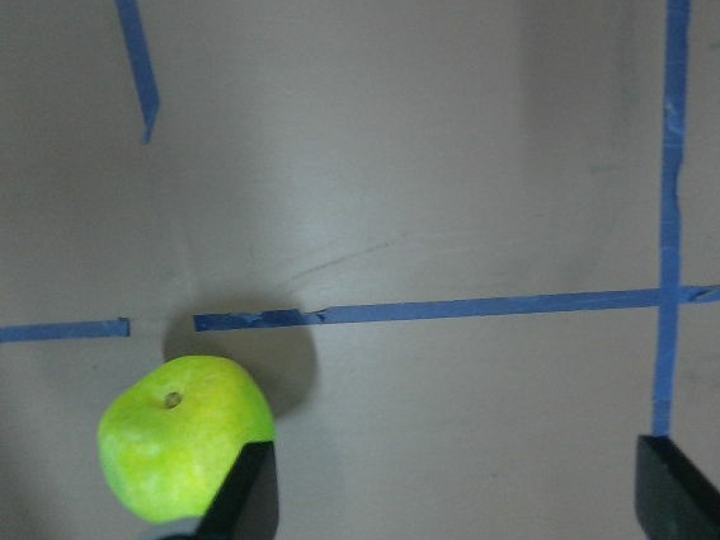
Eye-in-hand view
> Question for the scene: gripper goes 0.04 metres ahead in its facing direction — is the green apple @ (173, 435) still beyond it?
Yes.
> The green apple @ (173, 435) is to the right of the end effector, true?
No.
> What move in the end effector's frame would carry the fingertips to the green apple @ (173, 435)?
0.118 metres left, 0.042 metres down and 0.101 metres forward.
